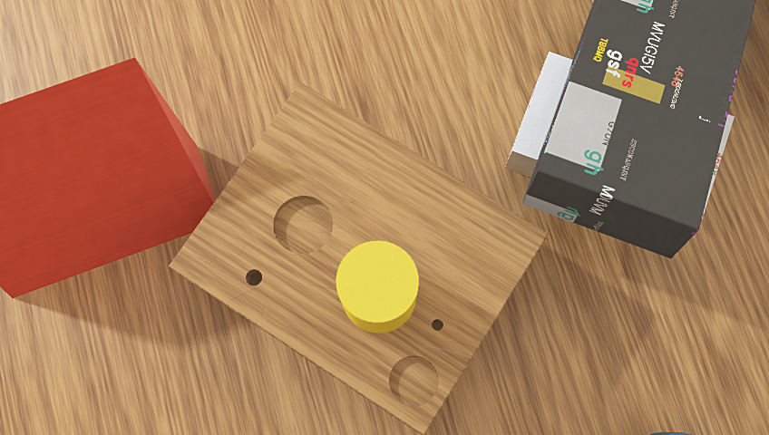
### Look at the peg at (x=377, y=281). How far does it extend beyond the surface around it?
Approx. 0.039 metres

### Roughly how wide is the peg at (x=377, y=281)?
Approx. 0.032 metres

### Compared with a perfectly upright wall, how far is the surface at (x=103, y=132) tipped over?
Approx. 21 deg

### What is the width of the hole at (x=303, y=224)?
Approx. 0.026 metres

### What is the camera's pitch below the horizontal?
Approx. 76 deg

